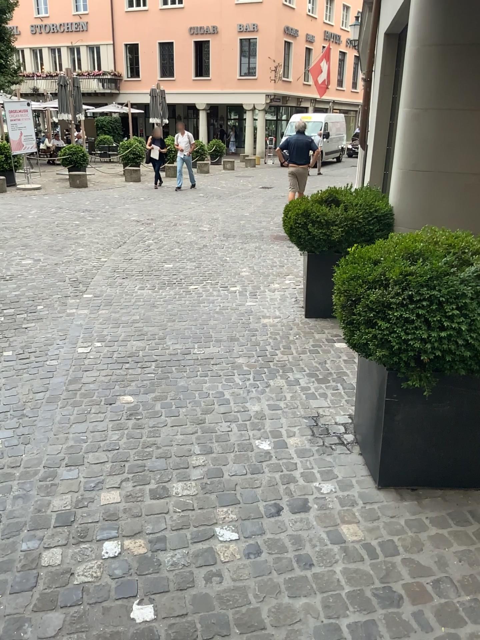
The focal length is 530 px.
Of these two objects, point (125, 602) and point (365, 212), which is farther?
point (365, 212)

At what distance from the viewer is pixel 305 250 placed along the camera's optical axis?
4.67 m

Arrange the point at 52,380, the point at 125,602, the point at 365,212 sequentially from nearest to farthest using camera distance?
1. the point at 125,602
2. the point at 52,380
3. the point at 365,212

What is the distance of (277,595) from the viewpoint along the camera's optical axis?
188cm

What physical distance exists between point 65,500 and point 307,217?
3064 millimetres

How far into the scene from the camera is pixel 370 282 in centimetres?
224

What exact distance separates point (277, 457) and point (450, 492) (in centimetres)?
82

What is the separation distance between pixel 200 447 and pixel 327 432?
70 cm

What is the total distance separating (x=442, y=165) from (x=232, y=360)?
2230 mm

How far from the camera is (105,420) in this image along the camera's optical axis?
10.0 ft

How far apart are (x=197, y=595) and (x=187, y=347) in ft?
7.73

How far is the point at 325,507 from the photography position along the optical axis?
7.59ft

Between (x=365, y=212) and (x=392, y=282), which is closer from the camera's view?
(x=392, y=282)

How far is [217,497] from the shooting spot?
238 centimetres

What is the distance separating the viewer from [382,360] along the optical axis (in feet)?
7.36

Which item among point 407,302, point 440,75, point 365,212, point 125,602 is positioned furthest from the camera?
point 365,212

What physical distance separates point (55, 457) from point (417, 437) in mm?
1763

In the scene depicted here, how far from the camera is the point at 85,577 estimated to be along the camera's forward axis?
1.96 metres

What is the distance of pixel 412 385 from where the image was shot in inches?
86.3

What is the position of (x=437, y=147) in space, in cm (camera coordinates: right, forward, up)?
(154, 411, 128)

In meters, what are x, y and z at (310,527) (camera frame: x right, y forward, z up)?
(0.29, 2.19, -0.89)

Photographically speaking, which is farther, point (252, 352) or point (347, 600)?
point (252, 352)

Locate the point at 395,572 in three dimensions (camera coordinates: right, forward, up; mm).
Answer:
(576, 1960, -958)
